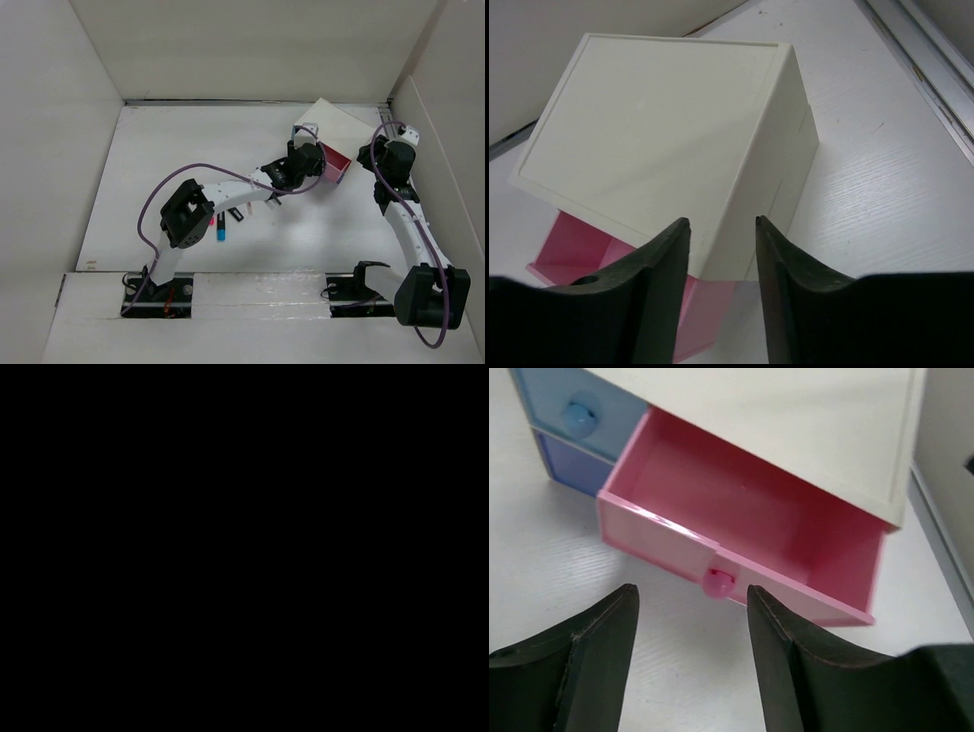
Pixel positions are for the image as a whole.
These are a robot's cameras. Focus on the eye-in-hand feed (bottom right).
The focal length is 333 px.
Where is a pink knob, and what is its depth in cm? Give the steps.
Position in the image: (718, 582)
Edge pixels: (703, 579), (732, 589)
Size in the image = √((732 − 703)² + (589 − 579)²) = 31 px
Physical size ≈ 1.8 cm
Depth = focal length × physical size / size in the image = 333 × 1.8 / 31 = 19.3 cm
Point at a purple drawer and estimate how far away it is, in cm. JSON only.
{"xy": [567, 472], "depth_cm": 27.3}
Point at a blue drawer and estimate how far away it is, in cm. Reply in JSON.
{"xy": [571, 397], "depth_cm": 17.9}
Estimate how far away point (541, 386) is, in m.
0.18
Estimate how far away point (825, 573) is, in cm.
22.8
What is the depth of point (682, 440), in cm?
23.8
